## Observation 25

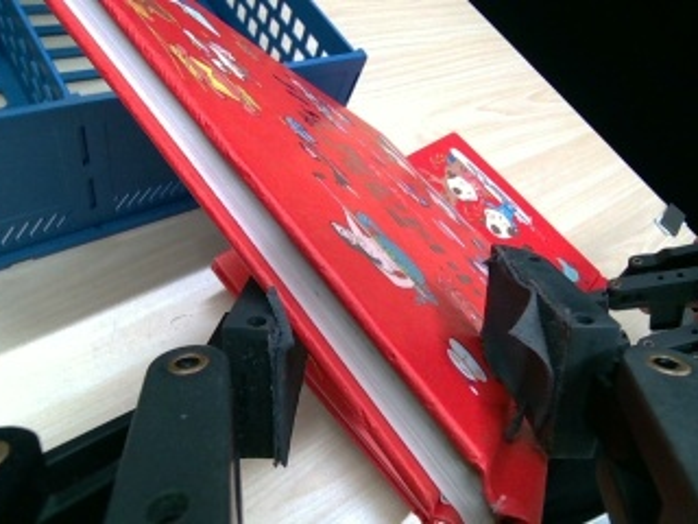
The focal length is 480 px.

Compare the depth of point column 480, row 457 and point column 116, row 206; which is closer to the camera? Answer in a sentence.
Of point column 480, row 457 and point column 116, row 206, the camera is closer to point column 480, row 457.
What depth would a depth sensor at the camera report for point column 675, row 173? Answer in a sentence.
From the lens, point column 675, row 173 is about 35.2 inches away.
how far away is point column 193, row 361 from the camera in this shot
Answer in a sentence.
Along the camera's viewing axis, point column 193, row 361 is 2.8 inches out.
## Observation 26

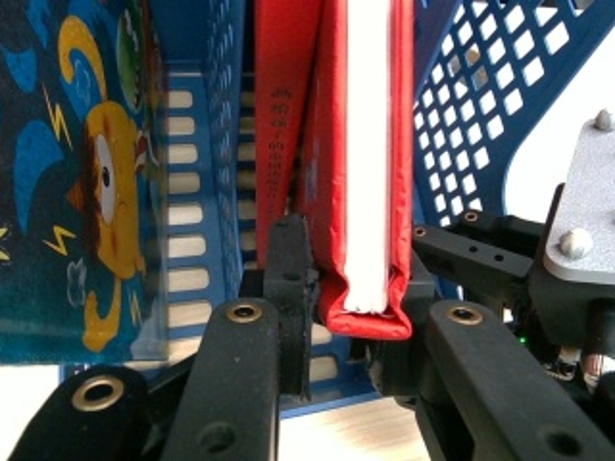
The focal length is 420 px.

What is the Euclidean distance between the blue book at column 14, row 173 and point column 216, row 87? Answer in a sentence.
The distance of the blue book at column 14, row 173 from point column 216, row 87 is about 6.8 inches.
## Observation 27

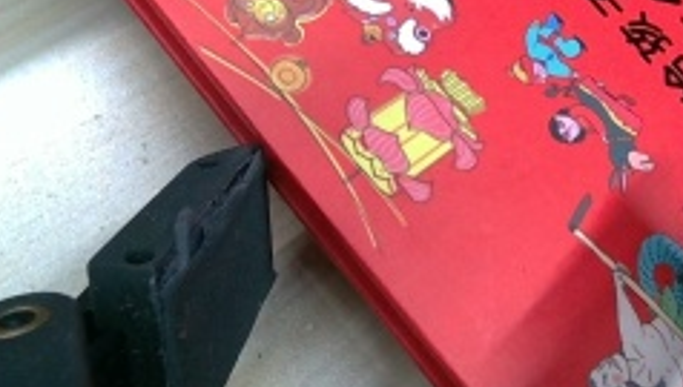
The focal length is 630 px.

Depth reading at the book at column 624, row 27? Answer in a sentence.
The range from the camera to the book at column 624, row 27 is 4.5 inches.
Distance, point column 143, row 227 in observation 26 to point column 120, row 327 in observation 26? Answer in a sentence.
The estimated distance from point column 120, row 327 in observation 26 to point column 143, row 227 in observation 26 is 2.5 inches.
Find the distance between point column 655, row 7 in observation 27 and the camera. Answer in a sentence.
The estimated depth of point column 655, row 7 in observation 27 from the camera is 4.7 inches.
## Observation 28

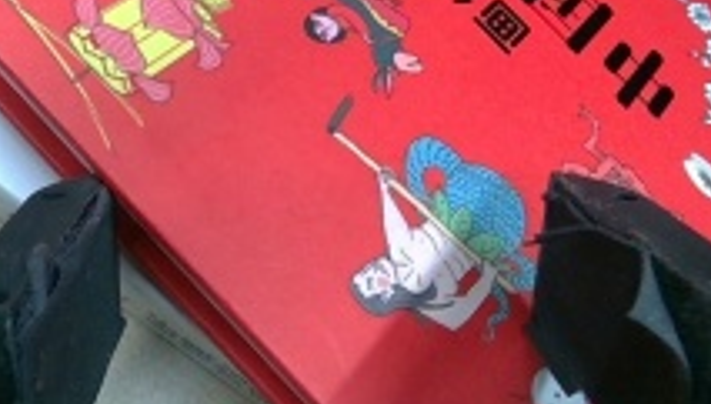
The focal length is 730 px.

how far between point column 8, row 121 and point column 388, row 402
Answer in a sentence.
Point column 8, row 121 and point column 388, row 402 are 2.4 inches apart.
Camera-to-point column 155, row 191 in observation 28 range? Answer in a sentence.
The distance between the lens and point column 155, row 191 in observation 28 is 3.5 inches.
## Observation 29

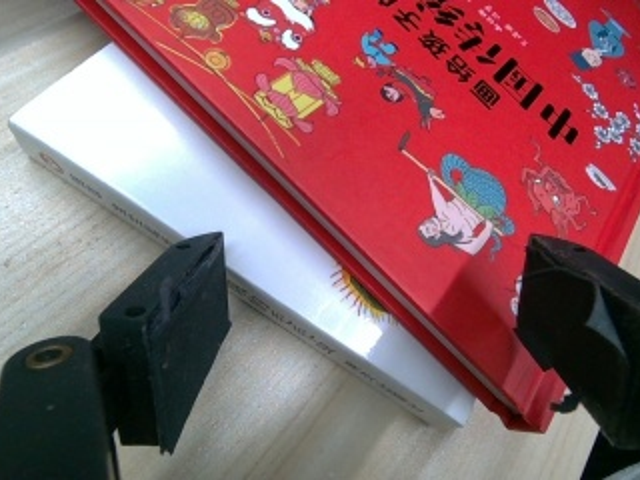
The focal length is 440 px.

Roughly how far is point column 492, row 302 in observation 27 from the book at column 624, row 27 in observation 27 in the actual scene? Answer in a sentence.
The real-world distance between point column 492, row 302 in observation 27 and the book at column 624, row 27 in observation 27 is approximately 2.5 inches.
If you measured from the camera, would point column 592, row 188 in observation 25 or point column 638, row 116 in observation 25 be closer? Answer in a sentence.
Checking point column 592, row 188 in observation 25 against point column 638, row 116 in observation 25, the one with less depth is point column 592, row 188 in observation 25.
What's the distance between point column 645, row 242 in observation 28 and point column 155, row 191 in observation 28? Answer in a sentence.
Taking depth into account, point column 645, row 242 in observation 28 and point column 155, row 191 in observation 28 are 2.2 inches apart.
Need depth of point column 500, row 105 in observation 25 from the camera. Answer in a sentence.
From the look of it, point column 500, row 105 in observation 25 is 19.1 inches from the camera.
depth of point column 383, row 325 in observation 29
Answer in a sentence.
Along the camera's viewing axis, point column 383, row 325 in observation 29 is 4.3 inches out.
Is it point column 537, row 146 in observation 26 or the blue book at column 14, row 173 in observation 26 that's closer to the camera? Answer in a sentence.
Between point column 537, row 146 in observation 26 and the blue book at column 14, row 173 in observation 26, the one closer to the camera is the blue book at column 14, row 173 in observation 26.
